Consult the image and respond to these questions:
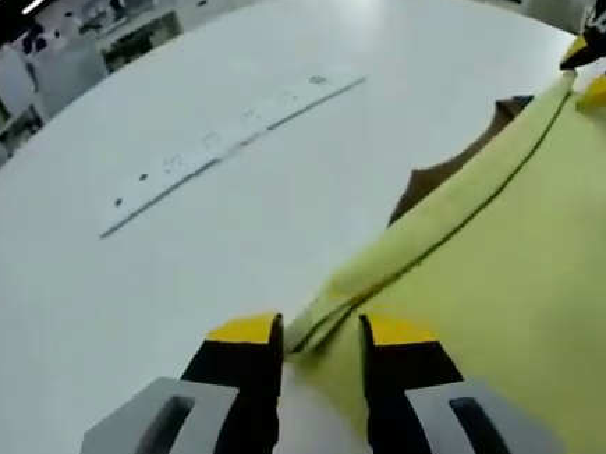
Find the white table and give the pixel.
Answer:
(70, 308)

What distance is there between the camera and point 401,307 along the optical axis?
0.132 metres

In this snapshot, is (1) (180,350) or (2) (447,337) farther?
(1) (180,350)

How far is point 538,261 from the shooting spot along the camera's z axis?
12.3 centimetres

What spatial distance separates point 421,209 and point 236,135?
0.575 ft

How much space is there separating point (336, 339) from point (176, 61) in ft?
1.784

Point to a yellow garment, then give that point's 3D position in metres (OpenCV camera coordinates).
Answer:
[530,266], at (0.120, 0.026, 0.123)

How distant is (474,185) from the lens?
15.7cm

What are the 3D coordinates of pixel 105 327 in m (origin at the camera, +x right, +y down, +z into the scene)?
(-0.137, 0.075, 0.165)

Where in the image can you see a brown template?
(425, 185)

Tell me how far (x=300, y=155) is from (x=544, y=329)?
198 millimetres

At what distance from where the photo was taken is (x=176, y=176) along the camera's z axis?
23.8 cm

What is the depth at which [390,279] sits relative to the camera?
142 millimetres

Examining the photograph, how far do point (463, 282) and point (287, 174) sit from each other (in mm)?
137

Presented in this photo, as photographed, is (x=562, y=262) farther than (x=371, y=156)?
No

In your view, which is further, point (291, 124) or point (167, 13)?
point (167, 13)

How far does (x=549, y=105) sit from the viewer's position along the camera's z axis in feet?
0.587

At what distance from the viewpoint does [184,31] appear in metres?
1.532

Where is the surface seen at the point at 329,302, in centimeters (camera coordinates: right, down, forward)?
(1.2, 3.5, 13.1)

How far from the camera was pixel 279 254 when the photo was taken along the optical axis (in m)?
0.173
